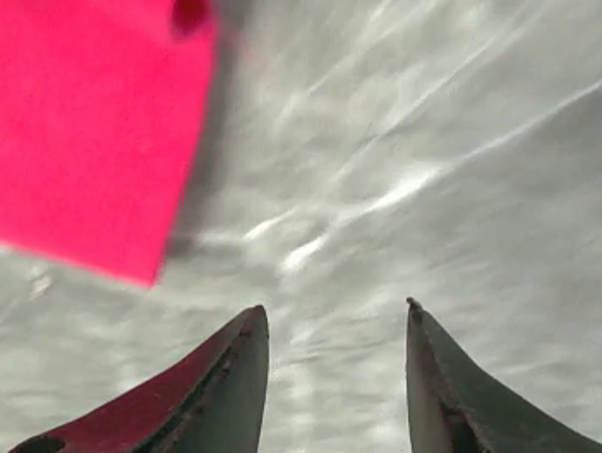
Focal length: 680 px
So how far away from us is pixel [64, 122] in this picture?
0.198 m
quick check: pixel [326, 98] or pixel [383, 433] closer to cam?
pixel [326, 98]
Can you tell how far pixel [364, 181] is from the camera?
0.203 m
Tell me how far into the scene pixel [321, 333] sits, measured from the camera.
0.238 m
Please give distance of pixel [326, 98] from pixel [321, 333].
0.088 m
